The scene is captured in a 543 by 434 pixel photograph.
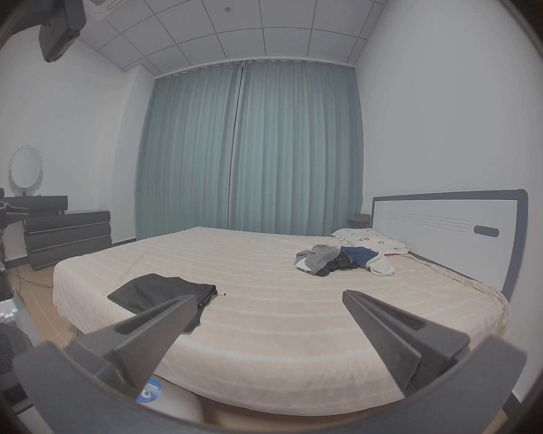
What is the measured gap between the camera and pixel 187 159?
6.413 ft

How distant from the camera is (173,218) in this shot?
202.4 centimetres

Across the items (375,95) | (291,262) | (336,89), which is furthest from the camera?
(336,89)

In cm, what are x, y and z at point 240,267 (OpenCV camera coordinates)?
(-14.7, 24.3, 73.9)

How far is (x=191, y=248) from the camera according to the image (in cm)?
95.4

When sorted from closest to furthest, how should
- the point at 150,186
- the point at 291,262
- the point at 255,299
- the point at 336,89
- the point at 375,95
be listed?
the point at 255,299 < the point at 291,262 < the point at 375,95 < the point at 336,89 < the point at 150,186

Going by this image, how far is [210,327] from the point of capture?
33.5 cm

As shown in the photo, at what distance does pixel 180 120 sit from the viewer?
192.1cm

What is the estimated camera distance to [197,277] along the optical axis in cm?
58.7

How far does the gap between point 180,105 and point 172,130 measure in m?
0.43

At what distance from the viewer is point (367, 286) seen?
0.58 metres

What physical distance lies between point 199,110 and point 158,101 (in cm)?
92.4

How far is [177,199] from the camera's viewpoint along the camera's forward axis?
1999mm

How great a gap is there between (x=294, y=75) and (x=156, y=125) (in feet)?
7.27

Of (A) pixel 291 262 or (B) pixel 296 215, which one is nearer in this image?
(A) pixel 291 262

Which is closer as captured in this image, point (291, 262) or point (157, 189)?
point (291, 262)

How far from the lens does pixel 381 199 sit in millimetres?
1430

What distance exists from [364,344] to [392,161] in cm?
159.4

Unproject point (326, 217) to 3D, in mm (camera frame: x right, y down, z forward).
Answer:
(692, 8, 1944)

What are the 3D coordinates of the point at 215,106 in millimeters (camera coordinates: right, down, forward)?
(-775, -1546, 1879)

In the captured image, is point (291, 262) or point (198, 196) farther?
point (198, 196)

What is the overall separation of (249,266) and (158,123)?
2663mm

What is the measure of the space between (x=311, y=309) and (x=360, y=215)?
68.55 inches
